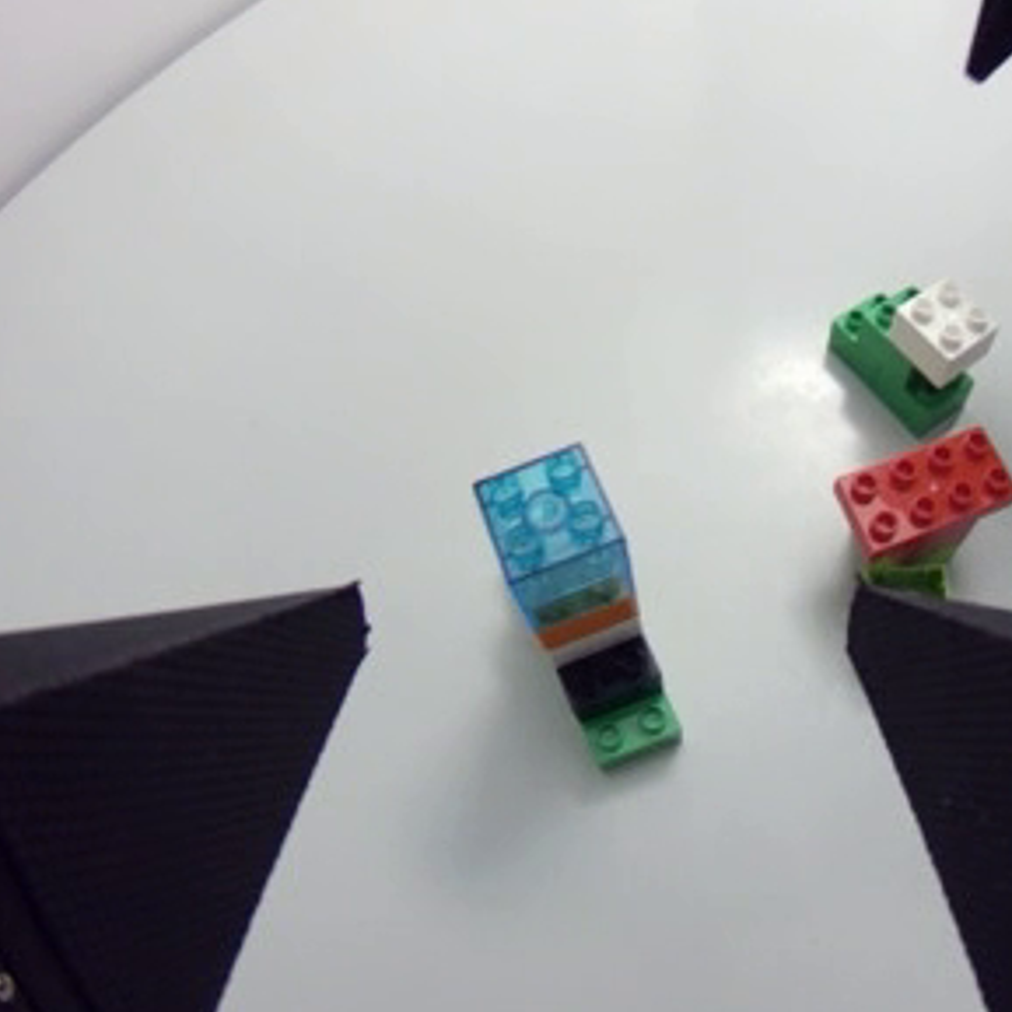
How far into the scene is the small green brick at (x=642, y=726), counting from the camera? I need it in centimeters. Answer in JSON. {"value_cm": 25.2}
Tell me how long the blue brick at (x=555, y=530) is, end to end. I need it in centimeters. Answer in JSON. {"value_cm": 4.1}
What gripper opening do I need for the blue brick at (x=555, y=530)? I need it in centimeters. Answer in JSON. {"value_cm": 2.9}
